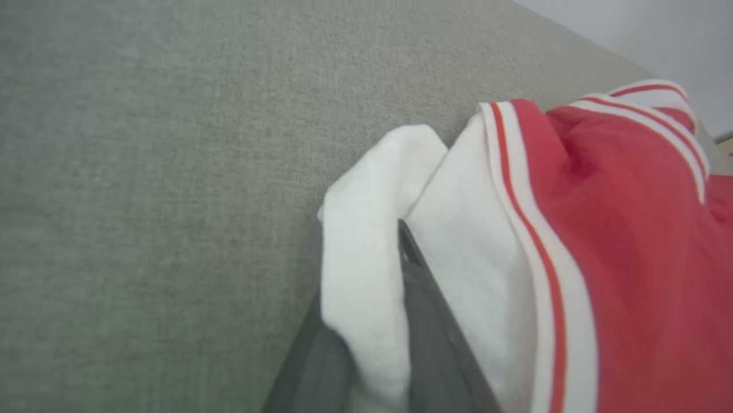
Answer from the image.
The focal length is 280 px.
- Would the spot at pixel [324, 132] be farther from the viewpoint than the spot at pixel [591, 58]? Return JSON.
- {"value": false}
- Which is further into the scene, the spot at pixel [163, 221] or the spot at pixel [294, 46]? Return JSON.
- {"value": "spot at pixel [294, 46]"}
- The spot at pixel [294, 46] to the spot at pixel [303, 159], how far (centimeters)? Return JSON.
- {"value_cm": 5.7}
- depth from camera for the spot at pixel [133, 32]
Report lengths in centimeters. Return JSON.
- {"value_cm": 9.4}
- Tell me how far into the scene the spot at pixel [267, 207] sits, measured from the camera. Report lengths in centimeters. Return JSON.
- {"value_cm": 9.1}
